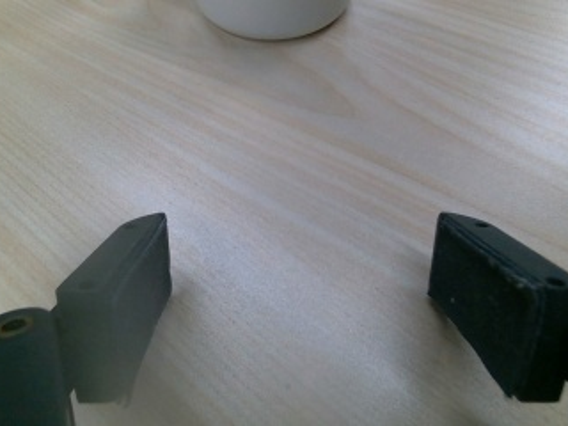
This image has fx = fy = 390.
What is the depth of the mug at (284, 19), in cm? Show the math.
True size ~ 5.4 cm
Edge pixels: (208, 19), (336, 19)
Apparent size = 336 - 208 = 128 px
Depth = focal length * true size / apparent size = 390 * 5.4 / 128 = 16.5 cm
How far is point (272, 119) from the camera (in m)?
0.139
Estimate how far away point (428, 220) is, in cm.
11.7
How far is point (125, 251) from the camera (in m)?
0.075
